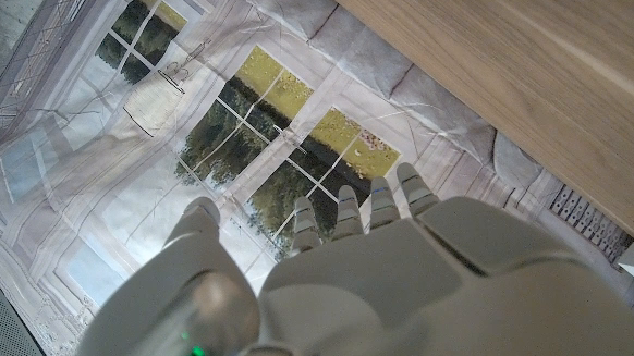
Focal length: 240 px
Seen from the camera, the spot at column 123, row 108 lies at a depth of fifty-two centimetres.
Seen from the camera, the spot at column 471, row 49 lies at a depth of thirty-four centimetres.
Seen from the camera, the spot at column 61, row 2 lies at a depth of fifty-seven centimetres.
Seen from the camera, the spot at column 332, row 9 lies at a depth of forty-eight centimetres.
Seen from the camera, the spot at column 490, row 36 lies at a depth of thirty-one centimetres.
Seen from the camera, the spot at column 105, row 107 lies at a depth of fifty-three centimetres.
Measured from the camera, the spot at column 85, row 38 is fifty-eight centimetres away.
